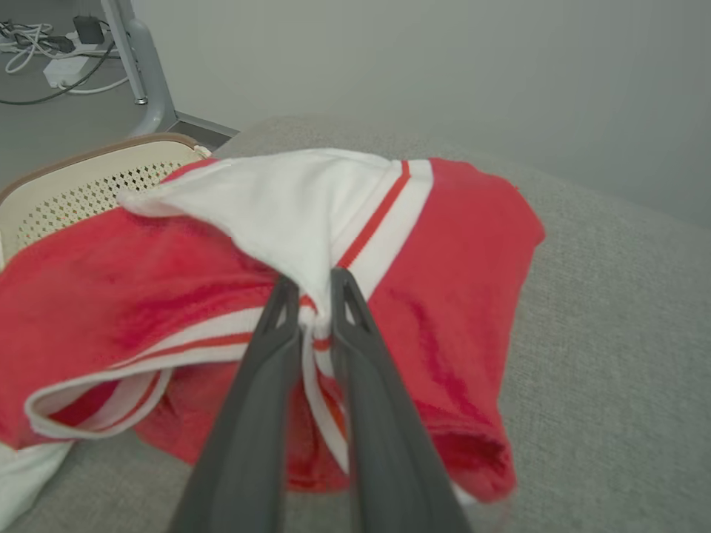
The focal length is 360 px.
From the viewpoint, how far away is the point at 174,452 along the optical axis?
0.448ft

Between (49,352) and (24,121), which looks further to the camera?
(24,121)

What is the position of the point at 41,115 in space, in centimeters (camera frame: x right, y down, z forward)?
(-79.2, -38.2, 81.8)

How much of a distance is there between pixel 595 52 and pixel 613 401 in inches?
15.51

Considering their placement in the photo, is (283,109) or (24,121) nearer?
(283,109)

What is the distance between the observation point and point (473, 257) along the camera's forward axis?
150 millimetres

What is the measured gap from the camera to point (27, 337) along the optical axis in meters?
0.13

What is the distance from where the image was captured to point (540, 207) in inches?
9.19

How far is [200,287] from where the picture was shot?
134 mm

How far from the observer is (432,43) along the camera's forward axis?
0.44 metres

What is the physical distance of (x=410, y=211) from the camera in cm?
15.5

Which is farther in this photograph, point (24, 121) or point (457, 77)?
point (24, 121)

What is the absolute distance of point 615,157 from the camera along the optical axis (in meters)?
0.46

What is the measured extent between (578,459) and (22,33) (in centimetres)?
159.9

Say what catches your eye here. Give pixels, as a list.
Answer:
- cream basket (74, 193)

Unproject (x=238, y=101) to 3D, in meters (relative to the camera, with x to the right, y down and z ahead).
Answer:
(-0.212, -0.300, 0.635)

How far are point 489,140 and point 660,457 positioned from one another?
1.458 feet

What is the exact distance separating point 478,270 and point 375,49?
43.5 centimetres
